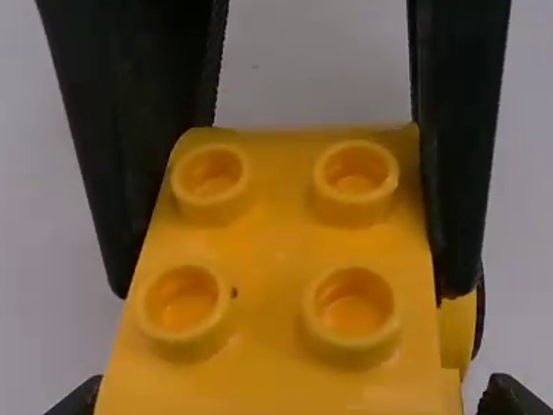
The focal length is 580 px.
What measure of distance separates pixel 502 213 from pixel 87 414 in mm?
104

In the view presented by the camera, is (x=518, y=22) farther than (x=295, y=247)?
Yes

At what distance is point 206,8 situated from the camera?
9.9 cm

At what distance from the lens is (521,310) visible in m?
0.122

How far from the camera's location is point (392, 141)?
77 millimetres

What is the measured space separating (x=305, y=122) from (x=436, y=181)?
0.097 m

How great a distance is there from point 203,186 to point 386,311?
0.030 m

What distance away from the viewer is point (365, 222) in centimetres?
6.8

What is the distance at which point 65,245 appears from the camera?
13.5cm

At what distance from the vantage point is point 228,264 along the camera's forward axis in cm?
6.8

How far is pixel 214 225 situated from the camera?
72mm

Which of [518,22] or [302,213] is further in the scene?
[518,22]

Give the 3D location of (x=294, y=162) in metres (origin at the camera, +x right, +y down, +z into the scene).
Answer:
(0.002, -0.006, 0.076)

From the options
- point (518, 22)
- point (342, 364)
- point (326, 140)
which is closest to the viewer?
point (342, 364)

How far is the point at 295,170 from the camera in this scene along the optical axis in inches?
2.96

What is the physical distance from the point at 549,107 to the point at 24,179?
0.145 meters

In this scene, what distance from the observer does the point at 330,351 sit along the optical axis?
0.190ft

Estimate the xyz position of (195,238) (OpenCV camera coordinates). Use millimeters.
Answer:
(-10, 4, 71)

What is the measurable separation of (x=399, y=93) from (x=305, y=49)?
0.034 metres

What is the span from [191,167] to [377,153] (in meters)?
0.025

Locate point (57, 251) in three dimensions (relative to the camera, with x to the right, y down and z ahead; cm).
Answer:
(-5.1, 1.0, 13.5)

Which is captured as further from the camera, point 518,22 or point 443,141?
point 518,22

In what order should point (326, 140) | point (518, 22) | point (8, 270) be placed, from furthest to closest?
point (518, 22) > point (8, 270) > point (326, 140)
